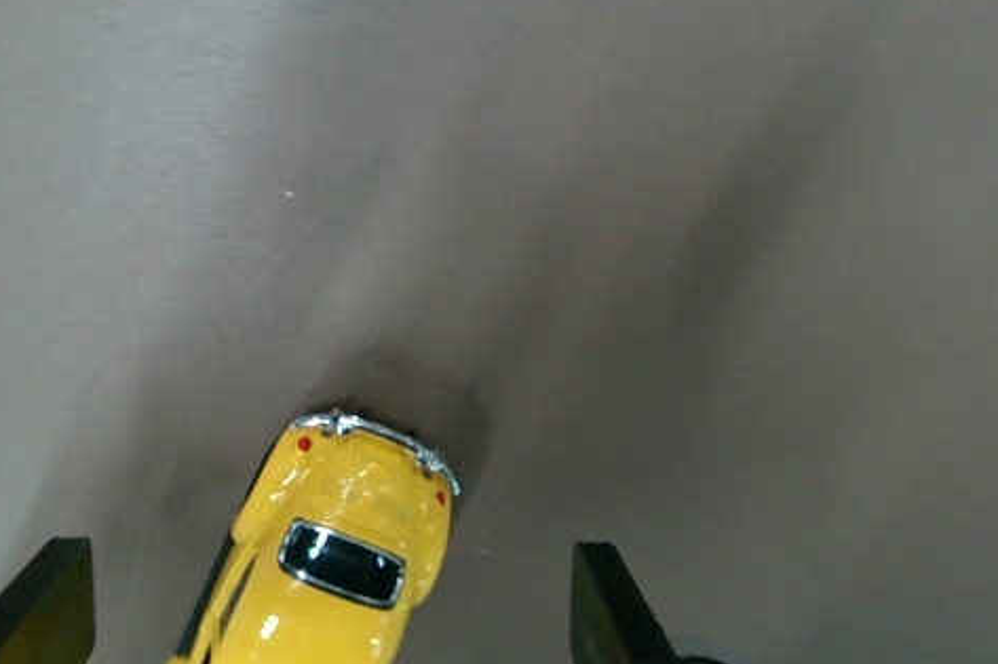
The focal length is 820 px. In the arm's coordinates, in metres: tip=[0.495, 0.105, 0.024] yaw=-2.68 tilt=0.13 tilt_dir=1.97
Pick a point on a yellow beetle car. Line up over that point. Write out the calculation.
Yellow beetle car: at (317, 603)
Going straight down, the gripper lands at: (336, 544)
Offset right in the image ~ -0.004 m
Offset up in the image ~ -0.011 m
Image right, in the arm's axes = (cos(yaw), sin(yaw)) = (cos(-2.68), sin(-2.68)) = (-0.895, -0.445)
Image up, in the arm's axes = (-sin(yaw), cos(yaw)) = (0.445, -0.895)
Move = offset right * image right + offset up * image up = -0.004 * (-0.895, -0.445) + (-0.011) * (0.445, -0.895) = (-0.001, 0.012) m
New position = tip + move = (0.495, 0.105) + (-0.001, 0.012) = (0.494, 0.117) m
Distance to move = sqrt((-0.001)**2 + 0.012**2) = 0.012 m
Already lined up (within 0.02 m)? 0.012 < 0.02, so yes
